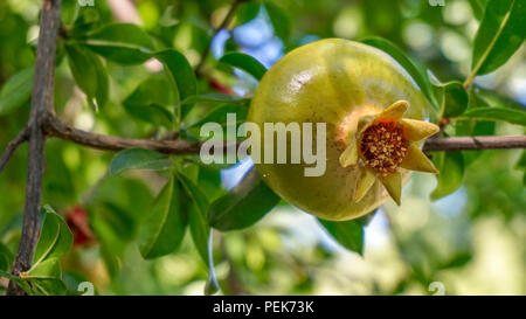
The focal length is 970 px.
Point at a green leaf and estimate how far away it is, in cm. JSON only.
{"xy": [196, 215], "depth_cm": 50.0}
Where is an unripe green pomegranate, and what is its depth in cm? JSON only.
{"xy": [351, 120], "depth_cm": 40.6}
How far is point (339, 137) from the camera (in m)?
0.408
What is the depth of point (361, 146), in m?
0.412
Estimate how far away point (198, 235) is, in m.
0.501
